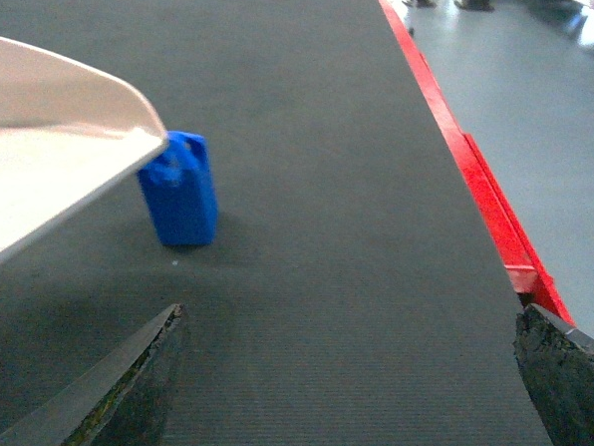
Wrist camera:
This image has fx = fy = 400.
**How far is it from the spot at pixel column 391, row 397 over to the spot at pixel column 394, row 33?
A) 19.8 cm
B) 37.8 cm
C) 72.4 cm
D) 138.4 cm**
C

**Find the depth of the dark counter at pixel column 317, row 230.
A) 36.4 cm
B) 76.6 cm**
A

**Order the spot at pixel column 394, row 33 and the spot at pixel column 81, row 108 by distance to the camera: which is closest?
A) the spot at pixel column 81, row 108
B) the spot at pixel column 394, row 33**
A

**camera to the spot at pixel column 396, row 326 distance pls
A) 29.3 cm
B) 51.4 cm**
A

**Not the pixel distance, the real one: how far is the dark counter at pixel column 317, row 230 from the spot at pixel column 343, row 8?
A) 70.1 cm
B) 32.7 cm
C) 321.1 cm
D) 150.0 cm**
A

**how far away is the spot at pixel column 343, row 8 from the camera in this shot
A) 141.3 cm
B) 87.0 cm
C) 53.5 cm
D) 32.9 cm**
B

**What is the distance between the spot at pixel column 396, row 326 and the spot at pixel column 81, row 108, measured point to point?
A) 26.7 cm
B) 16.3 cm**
A

